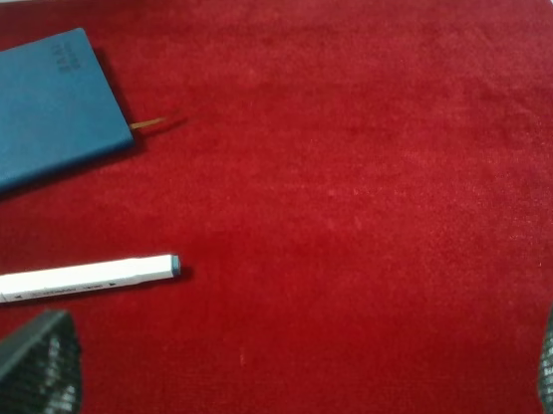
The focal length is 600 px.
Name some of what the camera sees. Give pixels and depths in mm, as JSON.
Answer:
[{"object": "notebook", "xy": [38, 116], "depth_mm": 504}, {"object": "pen", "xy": [73, 279], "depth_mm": 407}]

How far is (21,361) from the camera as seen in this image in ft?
0.322

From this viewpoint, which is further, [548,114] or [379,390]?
[548,114]

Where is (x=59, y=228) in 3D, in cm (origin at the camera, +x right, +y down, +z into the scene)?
(-16.2, 1.6, 45.3)

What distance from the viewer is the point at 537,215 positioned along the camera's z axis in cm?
44.6

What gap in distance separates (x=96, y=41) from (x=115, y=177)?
0.627 ft

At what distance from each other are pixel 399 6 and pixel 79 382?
1.908 ft

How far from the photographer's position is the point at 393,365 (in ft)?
1.237

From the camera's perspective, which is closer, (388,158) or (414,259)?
(414,259)

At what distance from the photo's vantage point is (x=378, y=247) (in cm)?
43.2

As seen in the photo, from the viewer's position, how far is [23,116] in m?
0.505

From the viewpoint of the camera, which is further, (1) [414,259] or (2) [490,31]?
(2) [490,31]

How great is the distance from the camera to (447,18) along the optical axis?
1.997 feet

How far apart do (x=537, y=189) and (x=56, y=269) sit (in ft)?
1.173

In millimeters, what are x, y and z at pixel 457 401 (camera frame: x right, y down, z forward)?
(108, 116, 362)

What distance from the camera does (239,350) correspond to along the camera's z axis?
0.387m

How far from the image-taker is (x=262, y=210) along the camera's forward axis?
45.7 cm

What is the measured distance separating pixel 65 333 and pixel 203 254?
31.9cm
